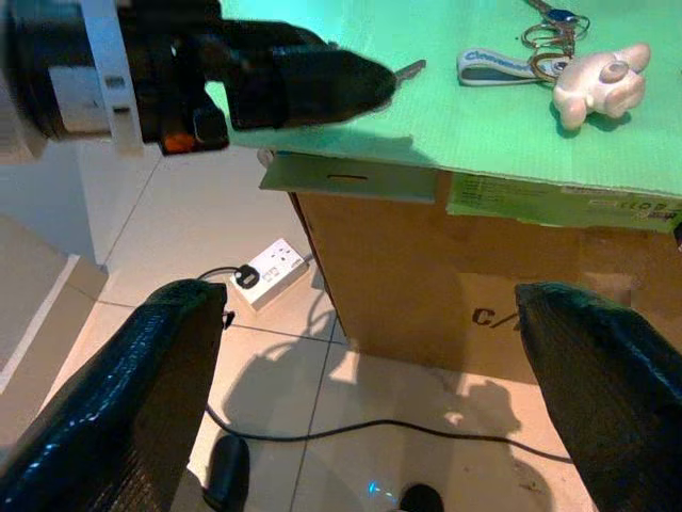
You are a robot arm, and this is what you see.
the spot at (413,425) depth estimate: 69 cm
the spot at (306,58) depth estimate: 16 cm
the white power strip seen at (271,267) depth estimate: 84 cm
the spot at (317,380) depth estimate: 75 cm
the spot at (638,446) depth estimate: 6 cm
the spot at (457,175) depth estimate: 24 cm
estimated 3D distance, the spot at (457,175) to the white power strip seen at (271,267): 63 cm
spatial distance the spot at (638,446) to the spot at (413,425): 68 cm
